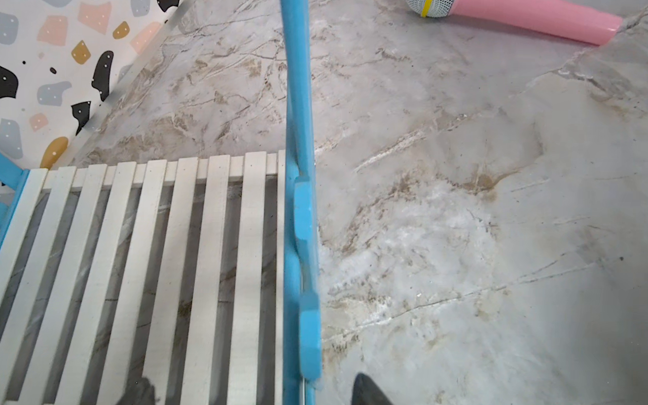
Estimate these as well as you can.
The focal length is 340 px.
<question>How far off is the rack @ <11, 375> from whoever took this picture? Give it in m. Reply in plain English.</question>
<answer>The distance between the lens and the rack @ <11, 375> is 0.212 m.</answer>
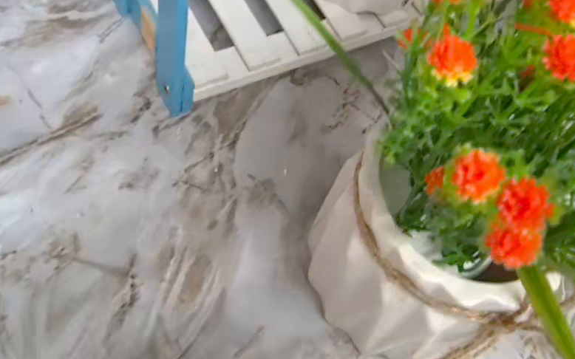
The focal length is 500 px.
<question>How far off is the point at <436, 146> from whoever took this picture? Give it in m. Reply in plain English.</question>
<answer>The distance between the lens and the point at <436, 146> is 0.137 m.</answer>
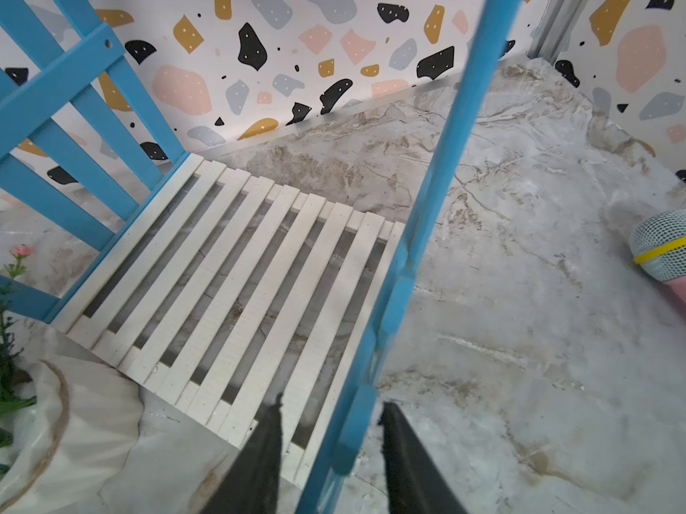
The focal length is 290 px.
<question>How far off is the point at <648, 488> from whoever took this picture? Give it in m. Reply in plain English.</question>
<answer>The distance between the lens and the point at <648, 488> is 0.198 m.</answer>
